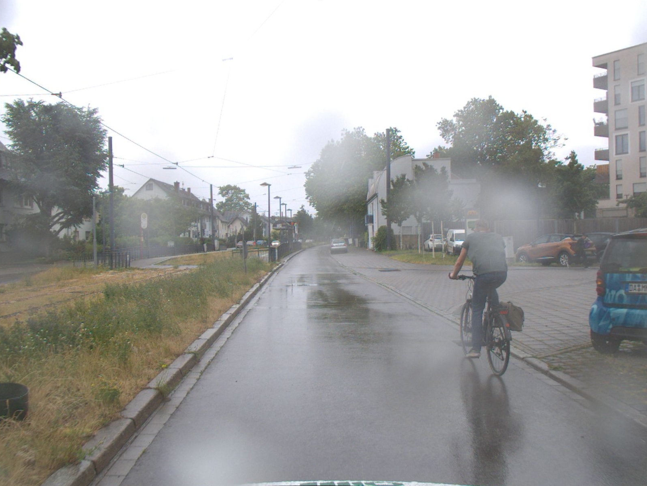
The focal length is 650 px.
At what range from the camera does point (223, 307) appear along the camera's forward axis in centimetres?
1329

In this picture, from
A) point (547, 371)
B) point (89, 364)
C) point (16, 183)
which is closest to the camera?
point (89, 364)

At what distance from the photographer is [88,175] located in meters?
50.7

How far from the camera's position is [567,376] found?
722 centimetres

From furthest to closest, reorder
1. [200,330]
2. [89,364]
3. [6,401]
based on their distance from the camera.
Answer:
[200,330] → [89,364] → [6,401]

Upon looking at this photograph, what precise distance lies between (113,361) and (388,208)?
52.8 meters

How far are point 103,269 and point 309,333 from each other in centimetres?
2617

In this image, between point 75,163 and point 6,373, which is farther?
point 75,163

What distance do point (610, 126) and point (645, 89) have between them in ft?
18.7

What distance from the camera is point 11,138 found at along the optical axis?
5027 cm

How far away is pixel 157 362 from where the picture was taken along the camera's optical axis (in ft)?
24.5

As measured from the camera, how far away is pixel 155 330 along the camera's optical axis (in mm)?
9338

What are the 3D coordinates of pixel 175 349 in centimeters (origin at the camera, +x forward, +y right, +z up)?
(815, -185, -126)

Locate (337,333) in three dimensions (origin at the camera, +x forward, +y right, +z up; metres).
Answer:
(10.64, 0.22, -1.40)

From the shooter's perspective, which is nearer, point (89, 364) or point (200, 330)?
point (89, 364)

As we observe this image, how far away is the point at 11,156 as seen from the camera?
4955cm

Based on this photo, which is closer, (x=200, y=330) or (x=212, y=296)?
(x=200, y=330)

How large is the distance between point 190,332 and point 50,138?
150 ft

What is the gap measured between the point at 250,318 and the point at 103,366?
5.83m

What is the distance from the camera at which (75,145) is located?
5161cm

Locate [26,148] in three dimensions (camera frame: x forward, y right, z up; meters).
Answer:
(50.79, -23.23, 7.02)

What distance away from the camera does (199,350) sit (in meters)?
8.26

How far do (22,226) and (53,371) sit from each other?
48.8m
